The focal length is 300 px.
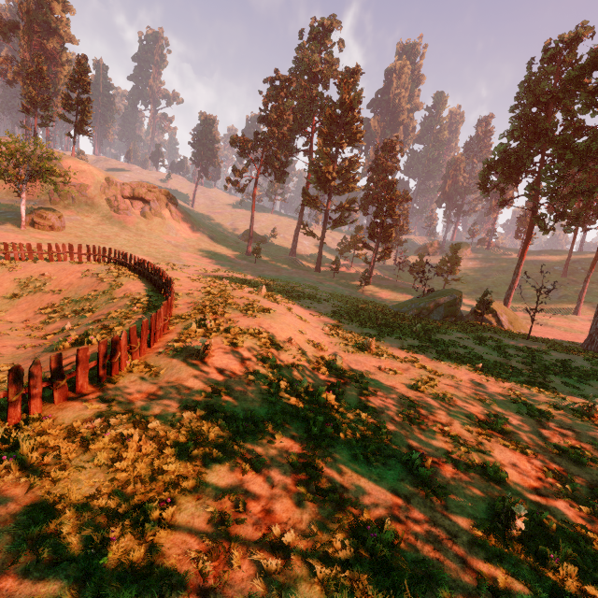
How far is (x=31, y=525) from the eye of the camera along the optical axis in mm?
4324

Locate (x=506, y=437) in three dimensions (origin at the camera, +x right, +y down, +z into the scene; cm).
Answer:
(655, 437, 942)

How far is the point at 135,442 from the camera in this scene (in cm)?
614

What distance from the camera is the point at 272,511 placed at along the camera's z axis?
5449mm

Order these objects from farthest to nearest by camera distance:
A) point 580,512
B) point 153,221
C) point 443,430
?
point 153,221 > point 443,430 > point 580,512

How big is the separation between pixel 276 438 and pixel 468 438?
595cm

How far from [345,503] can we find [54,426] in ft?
20.9

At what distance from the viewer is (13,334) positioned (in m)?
14.0

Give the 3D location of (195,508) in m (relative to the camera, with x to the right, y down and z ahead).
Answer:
(-1.79, 3.64, 5.19)

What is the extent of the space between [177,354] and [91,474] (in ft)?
16.3

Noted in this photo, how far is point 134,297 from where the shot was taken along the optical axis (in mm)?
15648

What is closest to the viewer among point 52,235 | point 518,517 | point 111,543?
point 111,543

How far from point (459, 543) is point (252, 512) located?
151 inches

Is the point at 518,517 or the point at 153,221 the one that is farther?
the point at 153,221

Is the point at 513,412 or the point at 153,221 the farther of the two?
the point at 153,221

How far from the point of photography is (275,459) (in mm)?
6789

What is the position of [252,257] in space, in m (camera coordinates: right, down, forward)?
(-8.22, -7.39, 53.12)

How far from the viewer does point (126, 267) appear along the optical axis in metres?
19.9

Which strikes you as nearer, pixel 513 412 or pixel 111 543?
pixel 111 543

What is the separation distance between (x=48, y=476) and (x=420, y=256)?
52806 mm

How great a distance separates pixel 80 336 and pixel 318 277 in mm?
39908

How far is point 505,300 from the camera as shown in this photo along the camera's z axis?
35.2 meters

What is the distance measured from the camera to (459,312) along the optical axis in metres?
30.2
